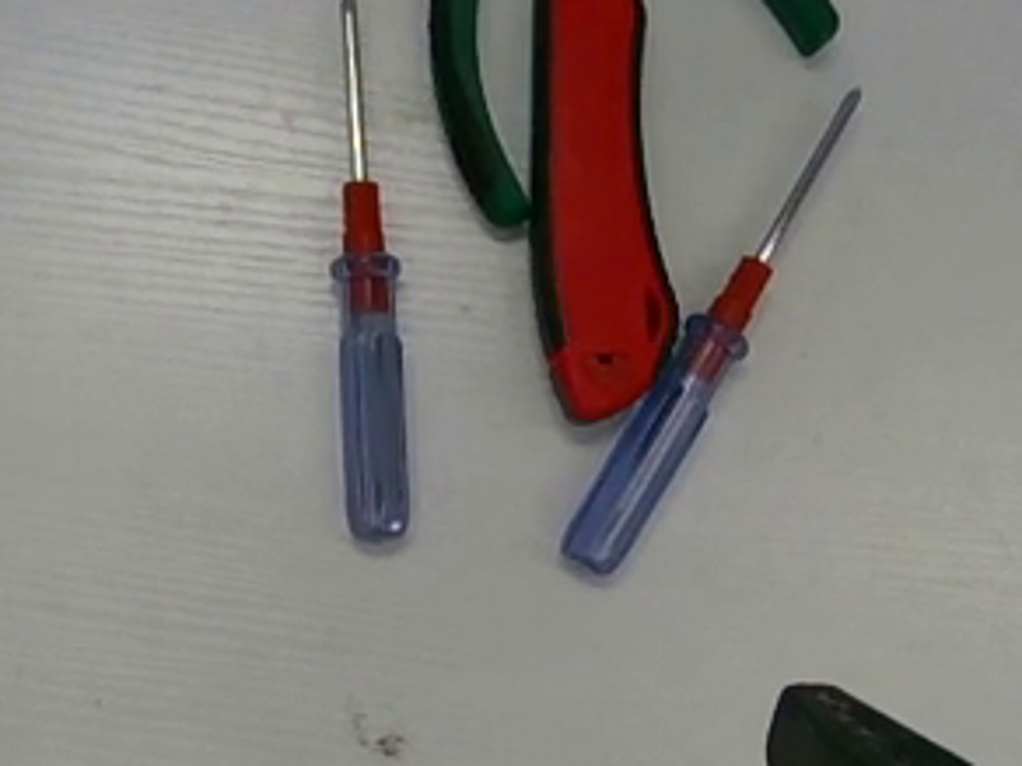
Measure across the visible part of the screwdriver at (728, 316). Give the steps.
Real size: about 16.5 cm
Edge pixels: (582, 565), (860, 95)
Size in pixels = sqrt((860 - 582)^2 + (565 - 95)^2) = 546 px
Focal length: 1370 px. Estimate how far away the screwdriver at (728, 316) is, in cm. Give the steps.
Depth = focal length * real size / size in pixels = 1370 * 16.5 / 546 = 41.4 cm
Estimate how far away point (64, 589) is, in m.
0.390
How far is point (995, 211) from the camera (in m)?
0.411
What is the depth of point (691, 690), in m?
0.401
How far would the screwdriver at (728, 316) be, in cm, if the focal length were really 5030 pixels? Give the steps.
Depth = focal length * real size / size in pixels = 5030 * 16.5 / 546 = 152.0 cm
